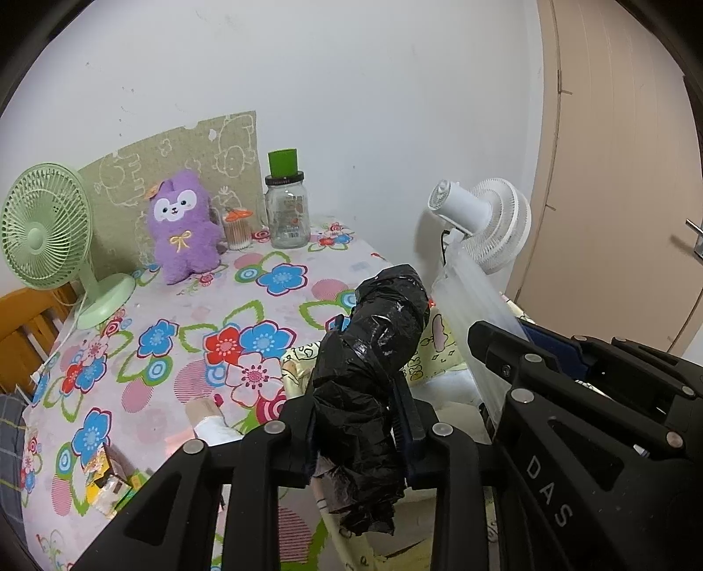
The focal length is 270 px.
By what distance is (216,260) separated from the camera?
17.68 inches

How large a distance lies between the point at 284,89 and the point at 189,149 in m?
0.235

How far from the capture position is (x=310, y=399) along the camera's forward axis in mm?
89

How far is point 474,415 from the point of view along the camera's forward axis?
0.614 feet

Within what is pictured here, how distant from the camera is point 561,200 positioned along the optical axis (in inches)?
30.13

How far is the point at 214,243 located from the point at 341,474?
481mm

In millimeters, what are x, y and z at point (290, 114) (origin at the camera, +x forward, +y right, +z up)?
(463, -138, 415)

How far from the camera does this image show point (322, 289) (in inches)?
15.49

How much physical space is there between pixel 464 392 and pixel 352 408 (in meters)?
0.198

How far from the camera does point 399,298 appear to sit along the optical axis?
10.5 centimetres

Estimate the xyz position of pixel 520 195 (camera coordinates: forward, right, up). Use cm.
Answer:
(56.5, 43.4, 29.2)

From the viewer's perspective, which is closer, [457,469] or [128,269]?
[457,469]

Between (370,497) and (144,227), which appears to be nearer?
(370,497)

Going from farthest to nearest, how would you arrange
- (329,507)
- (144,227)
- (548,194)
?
(548,194), (144,227), (329,507)

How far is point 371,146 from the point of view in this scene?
584 mm

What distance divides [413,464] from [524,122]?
3.873 feet

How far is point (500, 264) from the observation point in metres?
0.610

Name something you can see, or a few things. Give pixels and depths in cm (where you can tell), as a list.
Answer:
- purple plush toy (185, 229): 39.9 cm
- table (185, 308): 36.3 cm
- green fan (48, 233)
- yellow cartoon-print bin (433, 352): 21.9 cm
- glass jar (288, 215)
